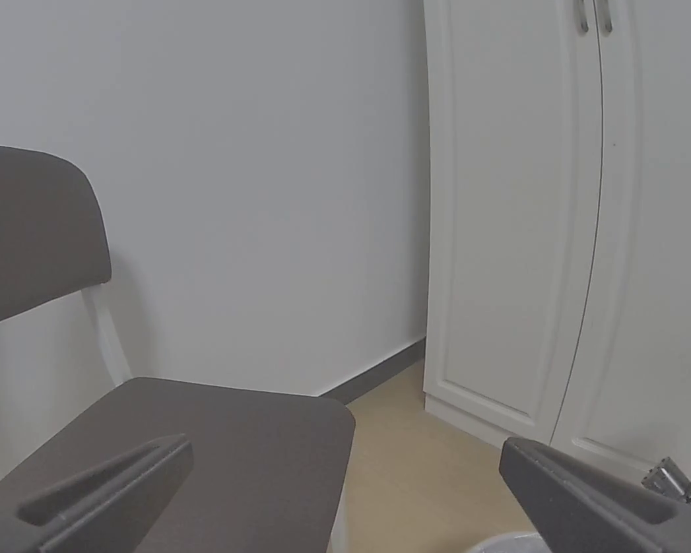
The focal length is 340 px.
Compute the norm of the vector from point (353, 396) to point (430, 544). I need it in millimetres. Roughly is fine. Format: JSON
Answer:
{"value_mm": 556}
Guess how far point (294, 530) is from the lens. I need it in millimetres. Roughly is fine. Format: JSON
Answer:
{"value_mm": 248}
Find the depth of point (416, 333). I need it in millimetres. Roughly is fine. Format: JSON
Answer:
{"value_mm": 1285}
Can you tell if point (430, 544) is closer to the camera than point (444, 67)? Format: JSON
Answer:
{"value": true}
